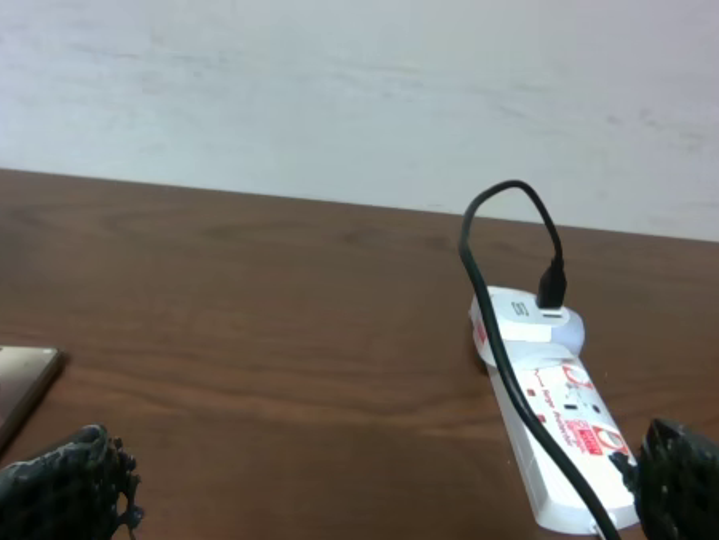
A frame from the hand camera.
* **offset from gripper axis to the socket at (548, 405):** right by 106 mm, down by 120 mm
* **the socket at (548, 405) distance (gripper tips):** 239 mm
